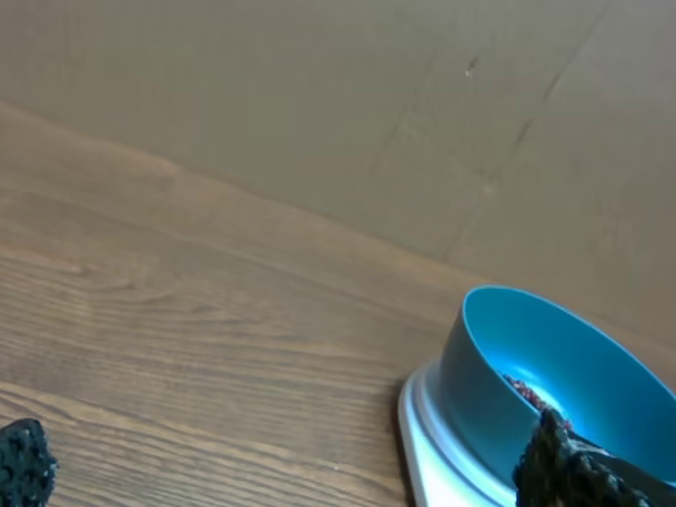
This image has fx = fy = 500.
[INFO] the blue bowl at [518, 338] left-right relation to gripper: Right
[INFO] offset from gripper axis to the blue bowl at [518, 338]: 7 inches right, 6 inches down
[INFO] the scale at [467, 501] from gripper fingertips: 10 inches
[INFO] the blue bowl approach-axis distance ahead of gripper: 10 inches
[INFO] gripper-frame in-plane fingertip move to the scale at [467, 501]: 4 inches right, 7 inches down
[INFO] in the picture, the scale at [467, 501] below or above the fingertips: Below
